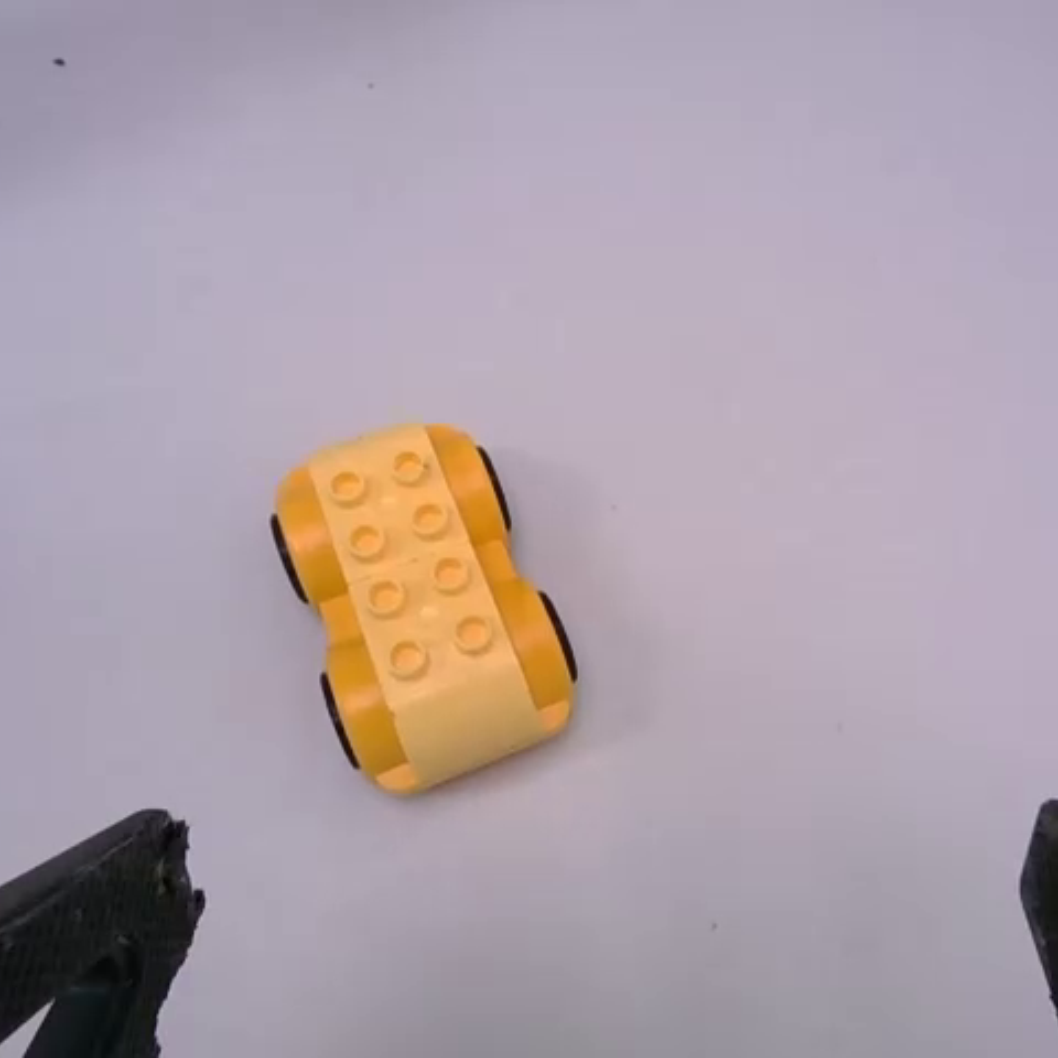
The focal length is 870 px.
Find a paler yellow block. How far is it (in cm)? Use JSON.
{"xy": [450, 662], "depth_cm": 20.0}
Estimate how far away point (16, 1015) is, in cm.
6.9
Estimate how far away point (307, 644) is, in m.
0.239
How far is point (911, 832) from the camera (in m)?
0.229
